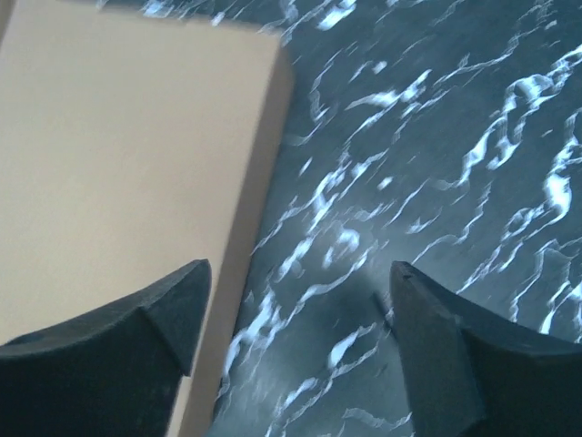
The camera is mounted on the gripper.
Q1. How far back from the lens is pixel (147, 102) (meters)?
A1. 0.248 m or so.

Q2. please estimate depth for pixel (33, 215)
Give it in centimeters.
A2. 24.6 cm, roughly.

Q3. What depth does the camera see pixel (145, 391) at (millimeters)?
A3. Pixel (145, 391) sits about 95 mm away.

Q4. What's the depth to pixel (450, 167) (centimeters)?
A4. Around 27.8 cm.

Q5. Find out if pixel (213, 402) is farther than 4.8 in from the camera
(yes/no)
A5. yes

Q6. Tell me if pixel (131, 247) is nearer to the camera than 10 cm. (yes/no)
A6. no

